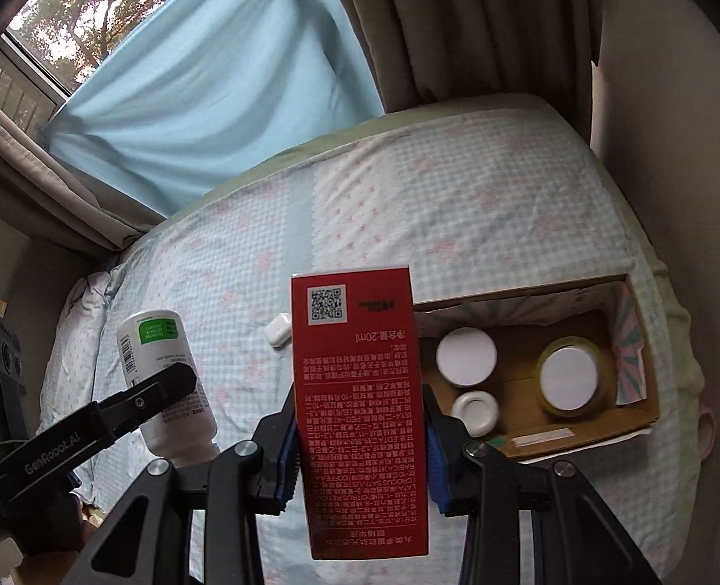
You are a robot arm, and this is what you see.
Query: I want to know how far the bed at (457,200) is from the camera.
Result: Somewhere near 479 mm.
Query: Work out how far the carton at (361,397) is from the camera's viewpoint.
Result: 87 mm.
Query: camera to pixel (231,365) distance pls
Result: That's 521 mm.
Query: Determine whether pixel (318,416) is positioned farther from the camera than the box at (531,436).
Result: no
